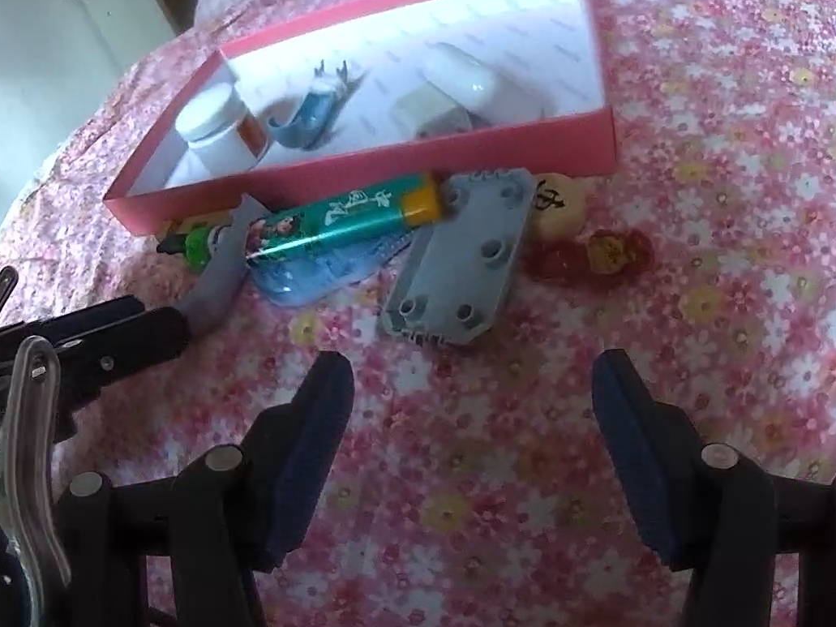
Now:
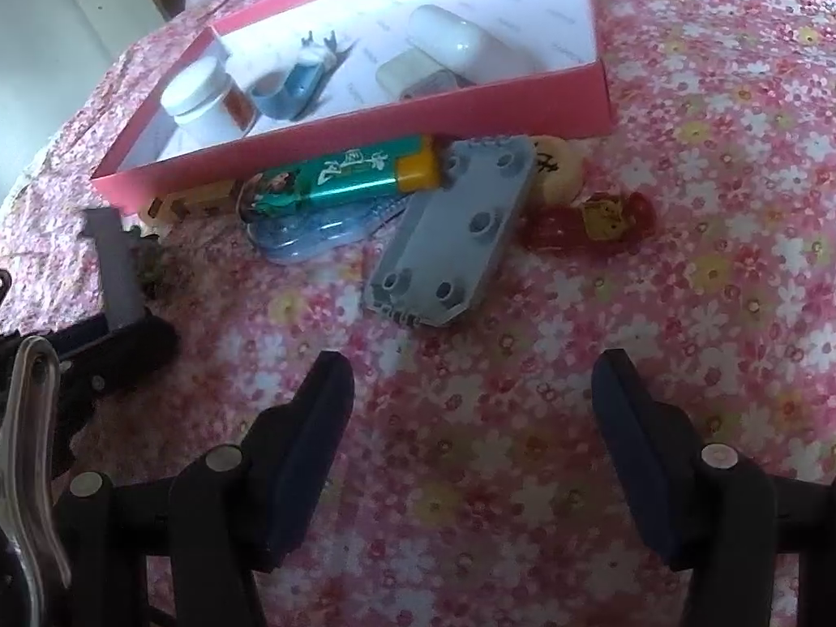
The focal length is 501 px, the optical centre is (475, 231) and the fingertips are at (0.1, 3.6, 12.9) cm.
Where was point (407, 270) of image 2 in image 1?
[422, 296]
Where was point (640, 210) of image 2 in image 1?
[639, 246]
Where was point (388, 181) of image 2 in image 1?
[396, 217]
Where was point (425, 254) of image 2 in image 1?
[437, 281]
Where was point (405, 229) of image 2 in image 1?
[413, 260]
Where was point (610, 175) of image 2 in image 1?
[612, 212]
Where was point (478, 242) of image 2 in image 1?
[490, 267]
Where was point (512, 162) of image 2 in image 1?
[515, 194]
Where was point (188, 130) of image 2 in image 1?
[200, 155]
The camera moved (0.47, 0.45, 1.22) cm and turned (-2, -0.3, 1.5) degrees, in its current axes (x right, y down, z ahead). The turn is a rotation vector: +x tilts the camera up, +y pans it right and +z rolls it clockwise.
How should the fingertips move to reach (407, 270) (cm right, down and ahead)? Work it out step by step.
In image 1: (422, 296)
Lens distortion: small
Without the rotation = (422, 296) rotated by (2, 0.3, -1.5) degrees = (426, 280)
Parallax in x = 426 - 407 = 19 px
Pixels from centre = 426 - 475 = -49 px
Depth = (focal length * move right - pixels from centre * move ahead) / parallax = (501 * 0.47 - (-49) * 1.22) / 19 = (235.47 - (-59.78)) / 19 = 295.25 / 19 = 15.5 cm
Right of the camera = (x - centre x) * depth / focal length = (407 - 475) * 15.5 / 501 = -2.1 cm
Down from the camera = (y - centre y) * depth / focal length = (270 - 231) * 15.5 / 501 = 1.2 cm
Offset = (right, down, depth) - fingertips = (-2.1, 1.2, 15.5) - (0.1, 3.6, 12.9) = (-2.2, -2.4, 2.6) cm
Between the fingers? no
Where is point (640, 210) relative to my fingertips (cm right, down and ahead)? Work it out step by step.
In image 1: (639, 246)
Lens distortion: too large to triangulate
Depth ~ 13.9 cm
Right of the camera ~ 4.8 cm
Down from the camera ~ -0.6 cm
Offset = (right, down, depth) - fingertips = (4.8, -0.6, 13.9) - (0.1, 3.6, 12.9) = (4.7, -4.2, 1.0) cm
Between the fingers? no
